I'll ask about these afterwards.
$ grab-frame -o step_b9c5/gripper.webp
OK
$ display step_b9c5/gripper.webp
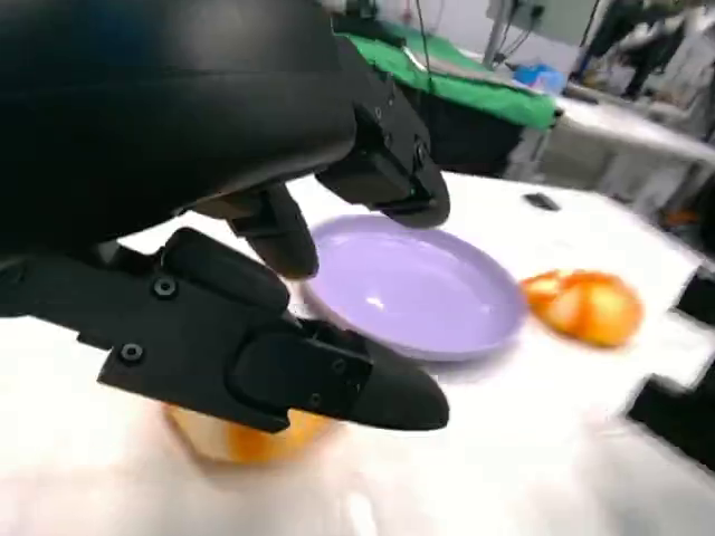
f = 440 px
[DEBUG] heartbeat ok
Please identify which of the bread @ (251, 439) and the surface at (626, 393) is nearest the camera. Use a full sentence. Weighing the bread @ (251, 439) against the surface at (626, 393) for camera distance, the nearer is the bread @ (251, 439).
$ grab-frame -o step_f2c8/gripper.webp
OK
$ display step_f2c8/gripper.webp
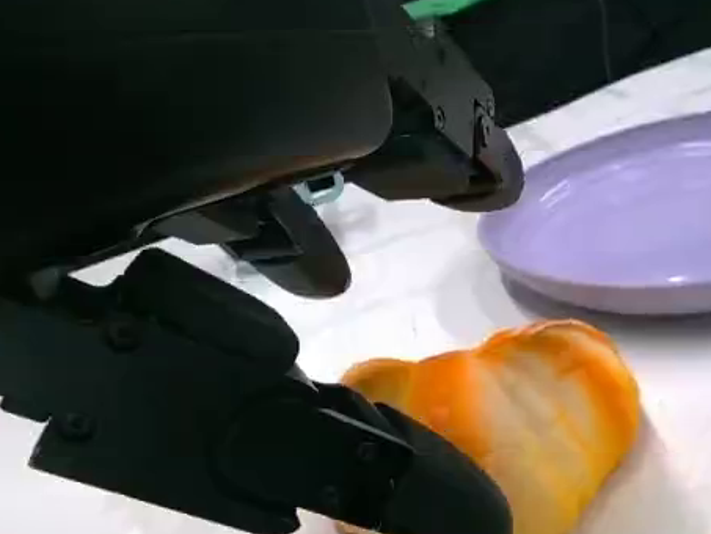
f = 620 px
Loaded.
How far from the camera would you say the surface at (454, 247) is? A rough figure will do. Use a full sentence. The z-distance from the camera to the surface at (454, 247) is 376 millimetres.
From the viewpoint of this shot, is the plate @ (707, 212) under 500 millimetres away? yes
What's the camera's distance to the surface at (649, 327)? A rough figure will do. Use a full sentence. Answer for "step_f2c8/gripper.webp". The surface at (649, 327) sits 240 millimetres from the camera.
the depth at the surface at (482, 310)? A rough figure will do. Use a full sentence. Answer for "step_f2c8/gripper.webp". Measured from the camera, the surface at (482, 310) is 297 millimetres away.
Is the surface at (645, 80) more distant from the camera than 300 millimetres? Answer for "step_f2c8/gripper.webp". yes
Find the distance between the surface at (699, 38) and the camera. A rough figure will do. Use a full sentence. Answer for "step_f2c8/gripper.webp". The surface at (699, 38) appears at a camera distance of 855 millimetres.
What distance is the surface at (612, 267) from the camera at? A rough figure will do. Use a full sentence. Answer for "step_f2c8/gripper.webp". The distance between the lens and the surface at (612, 267) is 278 millimetres.
